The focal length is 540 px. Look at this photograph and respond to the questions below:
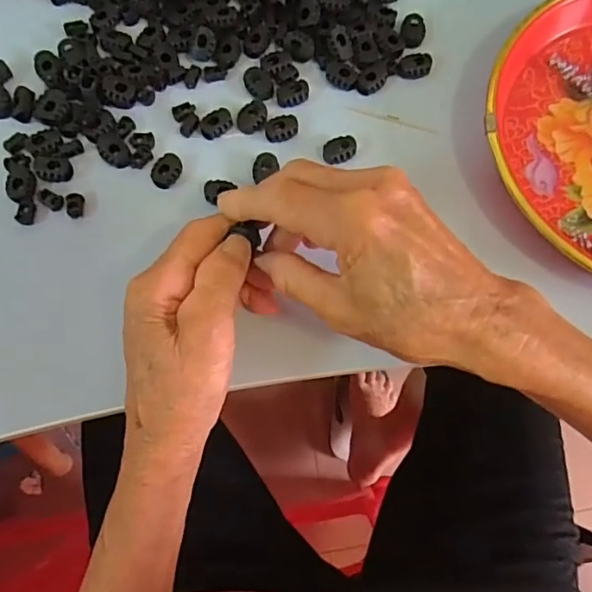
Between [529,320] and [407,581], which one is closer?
[529,320]

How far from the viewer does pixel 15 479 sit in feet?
3.123

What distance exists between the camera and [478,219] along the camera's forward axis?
0.343 m

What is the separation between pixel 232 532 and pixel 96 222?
1.014 feet

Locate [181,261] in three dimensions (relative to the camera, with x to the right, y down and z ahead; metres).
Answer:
(-0.057, -0.017, 0.266)

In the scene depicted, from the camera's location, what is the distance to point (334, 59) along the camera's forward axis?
35.8 centimetres

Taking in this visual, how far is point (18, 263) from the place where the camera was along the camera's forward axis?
12.76 inches

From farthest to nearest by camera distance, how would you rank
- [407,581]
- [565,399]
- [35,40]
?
[407,581], [35,40], [565,399]

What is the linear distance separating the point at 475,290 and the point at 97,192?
23.7 cm

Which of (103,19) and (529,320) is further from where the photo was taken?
(103,19)

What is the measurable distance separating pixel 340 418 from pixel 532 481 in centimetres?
52.9

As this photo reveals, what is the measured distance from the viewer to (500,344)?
0.221 meters

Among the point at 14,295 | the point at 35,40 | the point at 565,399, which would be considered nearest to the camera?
the point at 565,399

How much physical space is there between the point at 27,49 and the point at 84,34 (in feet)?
0.128

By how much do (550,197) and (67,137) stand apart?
30.7cm

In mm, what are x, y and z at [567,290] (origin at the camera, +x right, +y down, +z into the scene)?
(165, -3, 327)

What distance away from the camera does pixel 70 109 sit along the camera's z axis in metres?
0.336

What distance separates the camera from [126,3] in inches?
14.52

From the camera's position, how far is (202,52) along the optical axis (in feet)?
1.181

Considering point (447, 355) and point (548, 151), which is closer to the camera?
point (447, 355)

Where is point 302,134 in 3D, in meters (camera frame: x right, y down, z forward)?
(0.004, -0.105, 0.349)

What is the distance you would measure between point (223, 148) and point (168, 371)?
16.4 centimetres

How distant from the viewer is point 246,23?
1.203ft
